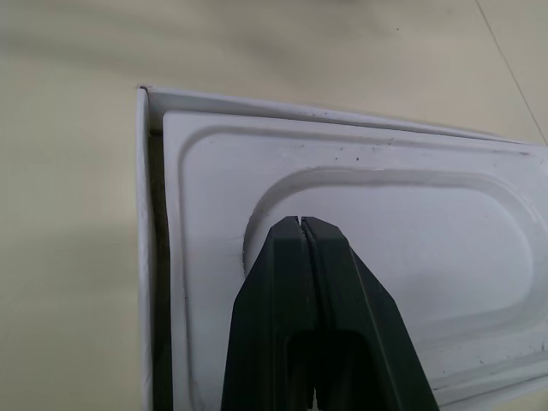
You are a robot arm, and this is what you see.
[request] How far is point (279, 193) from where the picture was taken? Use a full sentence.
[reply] The scene depth at point (279, 193) is 110mm.
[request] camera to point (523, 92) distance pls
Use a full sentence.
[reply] Judging by eye, point (523, 92) is 261mm from the camera.
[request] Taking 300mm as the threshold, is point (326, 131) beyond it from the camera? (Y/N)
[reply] N.
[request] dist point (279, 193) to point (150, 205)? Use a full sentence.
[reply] Going straight from point (279, 193) to point (150, 205) covers 40mm.
